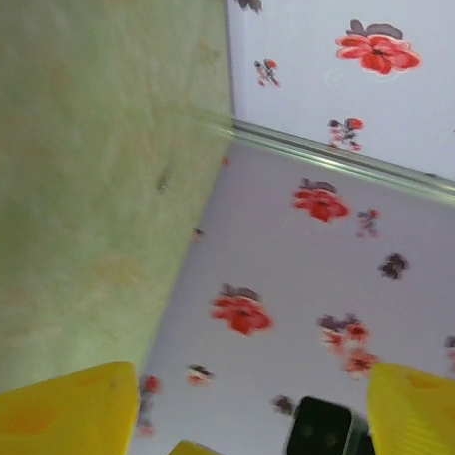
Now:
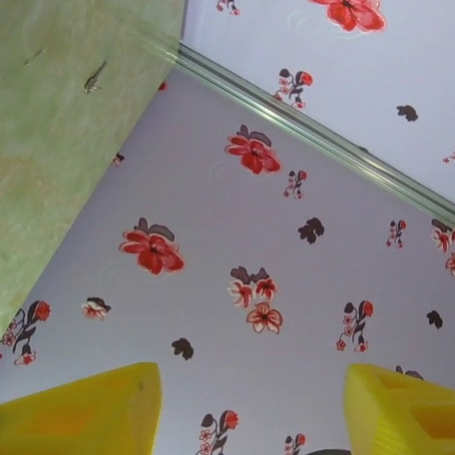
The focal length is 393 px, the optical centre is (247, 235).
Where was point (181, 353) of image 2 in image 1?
[280, 410]
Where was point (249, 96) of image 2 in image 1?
[306, 150]
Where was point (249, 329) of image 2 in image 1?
[347, 378]
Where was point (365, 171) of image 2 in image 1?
[439, 195]
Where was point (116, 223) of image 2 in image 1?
[205, 292]
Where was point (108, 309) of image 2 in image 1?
[210, 376]
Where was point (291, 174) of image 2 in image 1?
[361, 214]
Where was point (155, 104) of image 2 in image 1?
[221, 178]
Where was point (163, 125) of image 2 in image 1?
[231, 195]
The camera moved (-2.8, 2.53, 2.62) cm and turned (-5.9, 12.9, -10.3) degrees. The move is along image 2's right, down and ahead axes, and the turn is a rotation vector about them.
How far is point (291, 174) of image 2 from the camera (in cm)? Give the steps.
In image 1: (361, 214)
Lens distortion: small
With the camera's turn undone = (361, 214) rotated by (5.9, -12.9, 10.3) degrees = (276, 187)
Parallax in x = 276 − 291 = -15 px
Pixels from centre = 276 − 247 = 29 px
Depth = (focal length × move right − pixels from centre × move ahead) ÷ parallax = (393 × (-2.8) − 29 × 2.62) ÷ (-15) = (-1100.4 − 75.98) ÷ (-15) = -1176.38 ÷ (-15) = 78.4 cm
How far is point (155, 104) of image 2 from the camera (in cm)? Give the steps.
In image 1: (221, 178)
Lens distortion: small
With the camera's turn undone = (221, 178) rotated by (5.9, -12.9, 10.3) degrees = (143, 121)
Parallax in y = 121 − 104 = 17 px
Pixels from centre = 121 − 235 = -114 px
Depth = (focal length × move down − pixels from centre × move ahead) ÷ parallax = (393 × 2.53 − (-114) × 2.62) ÷ 17 = (994.29 − (-298.68)) ÷ 17 = 1292.97 ÷ 17 = 76.1 cm
